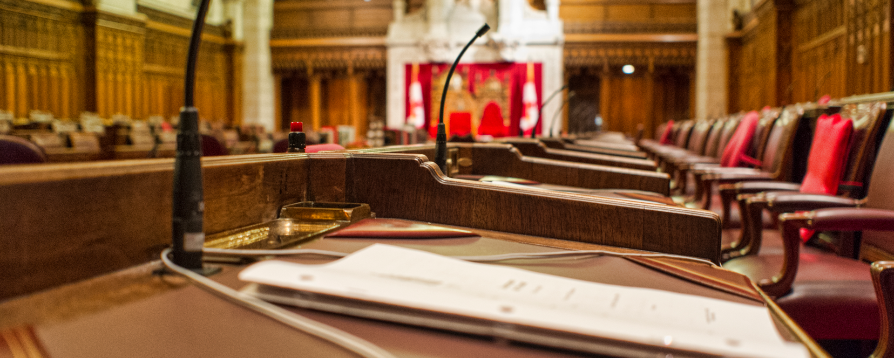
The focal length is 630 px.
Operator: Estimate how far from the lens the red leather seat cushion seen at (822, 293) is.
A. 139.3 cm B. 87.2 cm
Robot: A.
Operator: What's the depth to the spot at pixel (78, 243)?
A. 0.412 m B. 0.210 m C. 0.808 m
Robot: C.
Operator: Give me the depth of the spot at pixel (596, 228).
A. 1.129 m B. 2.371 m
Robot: A.
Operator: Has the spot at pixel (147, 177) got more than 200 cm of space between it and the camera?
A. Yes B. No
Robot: B.
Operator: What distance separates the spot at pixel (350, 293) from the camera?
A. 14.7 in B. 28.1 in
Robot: B.
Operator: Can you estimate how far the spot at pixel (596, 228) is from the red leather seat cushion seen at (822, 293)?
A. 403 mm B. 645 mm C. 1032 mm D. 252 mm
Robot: B.
